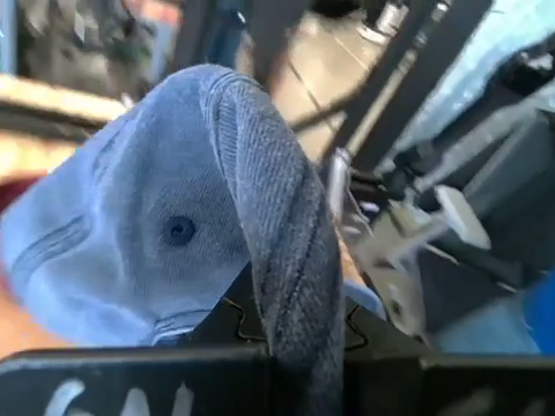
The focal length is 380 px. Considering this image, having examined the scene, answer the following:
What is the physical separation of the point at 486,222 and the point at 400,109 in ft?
4.734

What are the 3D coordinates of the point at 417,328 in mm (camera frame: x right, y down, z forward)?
(459, 397, 1253)

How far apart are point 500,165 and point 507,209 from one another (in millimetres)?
160

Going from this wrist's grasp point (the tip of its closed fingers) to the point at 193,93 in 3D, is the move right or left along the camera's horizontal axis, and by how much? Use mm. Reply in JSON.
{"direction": "left", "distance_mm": 27}

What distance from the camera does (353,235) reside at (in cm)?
81.4

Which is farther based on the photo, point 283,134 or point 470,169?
point 470,169

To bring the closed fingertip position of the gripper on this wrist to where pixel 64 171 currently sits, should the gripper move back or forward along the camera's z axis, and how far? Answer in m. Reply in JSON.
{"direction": "forward", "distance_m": 0.029}

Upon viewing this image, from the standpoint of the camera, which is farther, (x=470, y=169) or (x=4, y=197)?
(x=470, y=169)

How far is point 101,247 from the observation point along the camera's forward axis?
126 millimetres

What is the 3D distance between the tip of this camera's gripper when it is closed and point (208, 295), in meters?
0.031

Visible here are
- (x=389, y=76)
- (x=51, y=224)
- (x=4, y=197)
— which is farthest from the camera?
(x=389, y=76)

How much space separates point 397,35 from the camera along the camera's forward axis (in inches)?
27.30

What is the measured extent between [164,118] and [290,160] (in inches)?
2.09

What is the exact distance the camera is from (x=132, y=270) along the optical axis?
0.405 ft

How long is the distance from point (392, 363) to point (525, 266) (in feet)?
5.607

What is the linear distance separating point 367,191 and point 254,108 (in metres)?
0.913

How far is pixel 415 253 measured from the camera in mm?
1443

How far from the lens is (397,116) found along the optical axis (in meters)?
2.634

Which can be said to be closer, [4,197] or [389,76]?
[4,197]

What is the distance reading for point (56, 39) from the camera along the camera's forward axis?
2.146 metres

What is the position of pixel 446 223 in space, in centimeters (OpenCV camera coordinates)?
(56.8, 5.3, 129.6)

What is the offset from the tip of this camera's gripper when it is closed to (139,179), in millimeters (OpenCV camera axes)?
(-47, -29, 6)

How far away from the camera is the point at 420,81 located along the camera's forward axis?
97.16 inches

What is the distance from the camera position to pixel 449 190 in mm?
1287

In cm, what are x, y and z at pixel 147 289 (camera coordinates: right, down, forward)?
(-4.5, 2.8, 12.5)

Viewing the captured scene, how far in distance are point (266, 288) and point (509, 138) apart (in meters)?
1.562

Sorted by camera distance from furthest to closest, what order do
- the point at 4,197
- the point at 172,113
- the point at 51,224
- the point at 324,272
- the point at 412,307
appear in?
1. the point at 412,307
2. the point at 4,197
3. the point at 51,224
4. the point at 172,113
5. the point at 324,272
